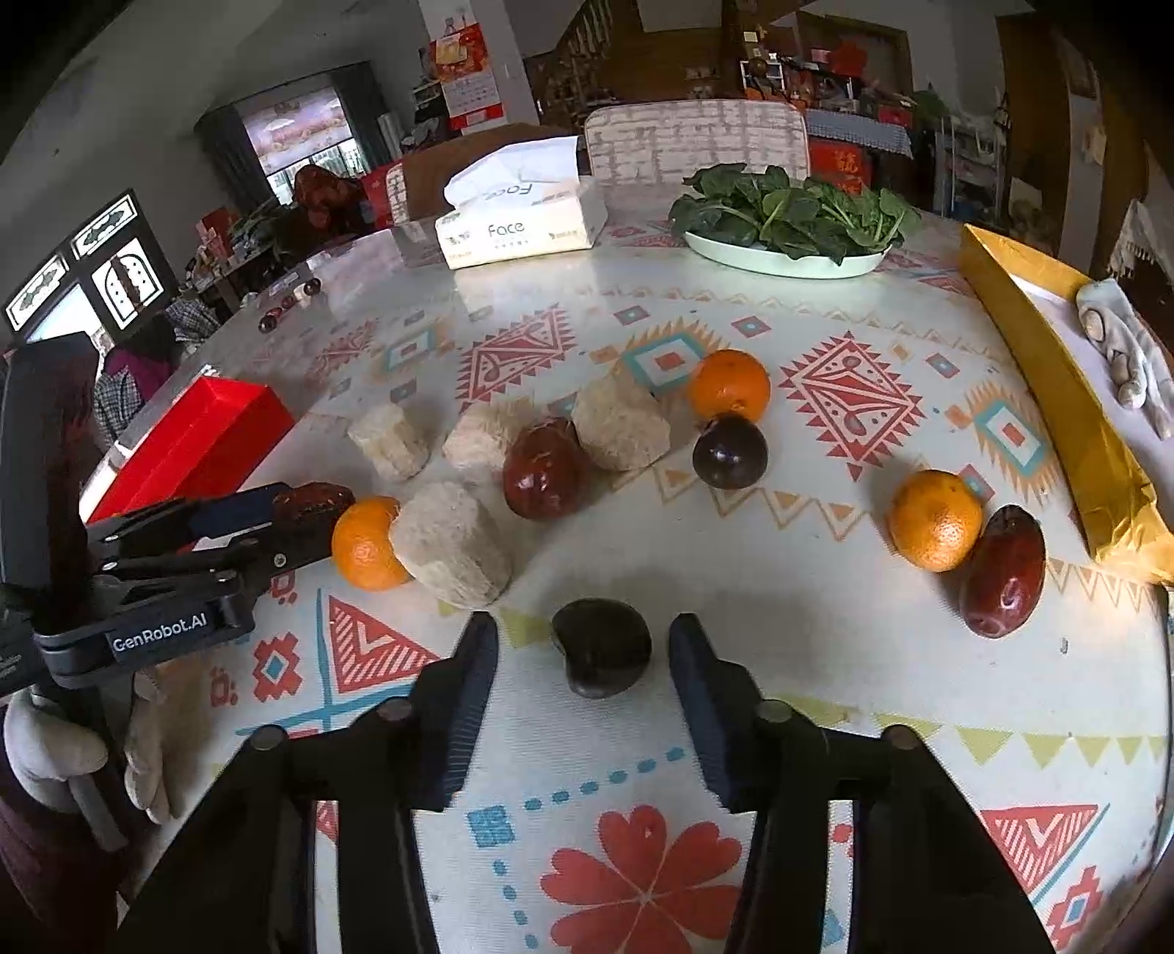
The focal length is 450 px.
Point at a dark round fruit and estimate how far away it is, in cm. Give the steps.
Pixel: (544, 475)
Opposite edges: (503, 488), (585, 455)
Span in the image = sqrt((585 - 503)^2 + (488 - 455)^2) = 88 px
Real span: about 3.0 cm
Distance = focal length * real span / span in the image = 450 * 3.0 / 88 = 15.3 cm
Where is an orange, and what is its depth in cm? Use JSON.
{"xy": [935, 514], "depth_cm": 10.2}
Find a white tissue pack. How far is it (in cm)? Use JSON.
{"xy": [523, 200], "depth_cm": 30.9}
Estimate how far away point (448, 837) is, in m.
0.100
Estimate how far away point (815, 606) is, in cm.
12.2
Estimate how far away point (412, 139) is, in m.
2.010
